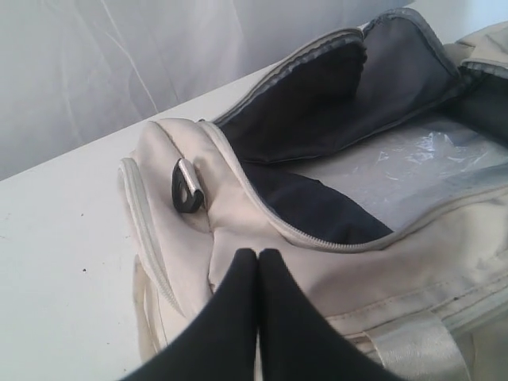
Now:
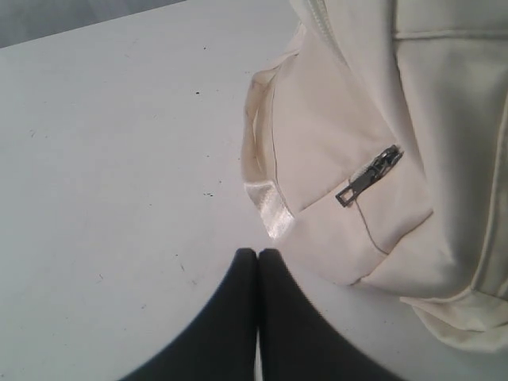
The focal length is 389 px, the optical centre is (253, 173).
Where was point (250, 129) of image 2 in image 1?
[141, 311]
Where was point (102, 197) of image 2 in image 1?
out of view
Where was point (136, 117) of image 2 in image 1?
[26, 309]
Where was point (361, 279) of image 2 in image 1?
out of view
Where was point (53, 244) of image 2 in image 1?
out of view
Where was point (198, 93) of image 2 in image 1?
[84, 270]
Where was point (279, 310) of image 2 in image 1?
on the gripper
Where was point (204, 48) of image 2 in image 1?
[81, 213]
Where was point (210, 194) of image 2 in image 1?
out of view
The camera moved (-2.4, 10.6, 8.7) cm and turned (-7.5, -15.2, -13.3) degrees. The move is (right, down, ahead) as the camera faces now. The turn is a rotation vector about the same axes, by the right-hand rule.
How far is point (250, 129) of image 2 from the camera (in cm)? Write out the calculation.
Match in image 1: (141, 311)
Lens distortion: small
Without the rotation = (141, 311) rotated by (7.5, 15.2, 13.3) degrees = (228, 236)
Parallax in y = 236 - 129 = 107 px
Pixels from centre = 236 - 173 = 63 px
Depth = (focal length * move down - pixels from centre * move ahead) / parallax = (389 * 10.6 - 63 * 8.7) / 107 = (4123.4 - 548.1) / 107 = 3575.3 / 107 = 33.4 cm
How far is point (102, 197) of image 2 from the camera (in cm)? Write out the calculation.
Match in image 1: out of view, so can't triangulate
Depth by eye ≈ 36.2 cm
